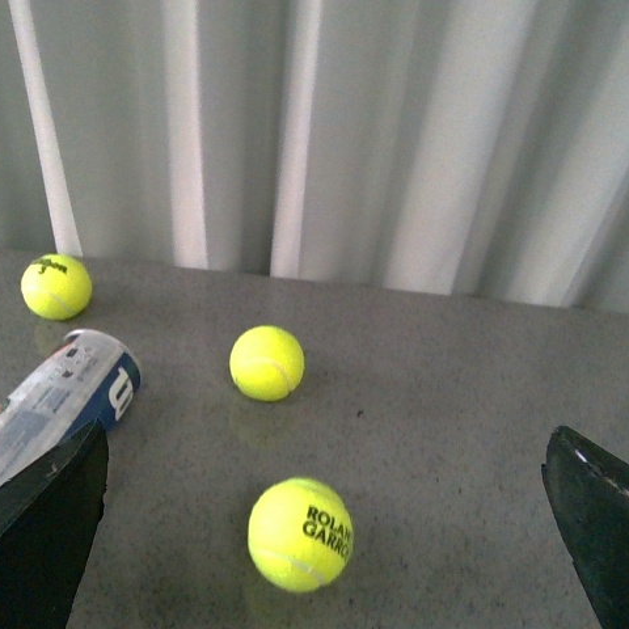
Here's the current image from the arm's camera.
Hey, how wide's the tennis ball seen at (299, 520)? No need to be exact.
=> I'd estimate 6 centimeters.
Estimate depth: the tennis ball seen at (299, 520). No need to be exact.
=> Around 31 centimeters.
